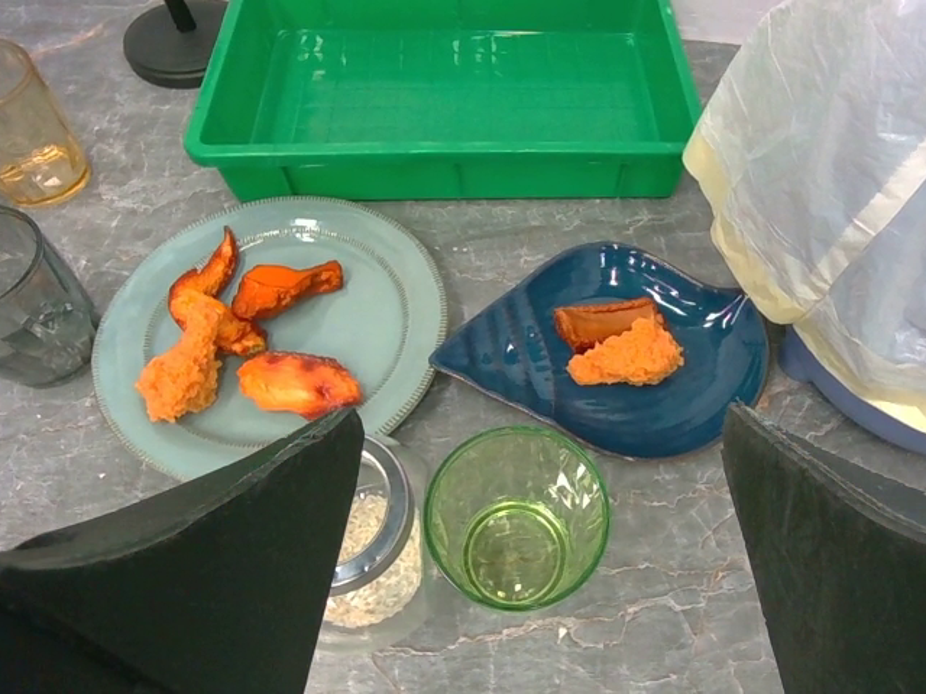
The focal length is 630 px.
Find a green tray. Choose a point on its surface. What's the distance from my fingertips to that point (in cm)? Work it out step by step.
Where the fingertips would meet: at (539, 420), depth ≈ 14.9 cm
Green tray: at (410, 100), depth ≈ 54.9 cm
Forward = object depth - fingertip depth = 54.9 - 14.9 = 40.0 cm
Right of the fingertips ≈ -11.8 cm
Down from the fingertips ≈ -23.5 cm
Total distance = √(forward² + right² + down²) = √(40.0² + (-11.8)² + (-23.5)²) = 47.9 cm
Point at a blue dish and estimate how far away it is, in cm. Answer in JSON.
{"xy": [504, 353], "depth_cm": 40.5}
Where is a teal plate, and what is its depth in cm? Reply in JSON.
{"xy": [375, 324], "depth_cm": 41.9}
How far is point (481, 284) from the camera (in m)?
0.45
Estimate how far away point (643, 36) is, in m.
0.58
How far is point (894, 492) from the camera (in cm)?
9.2
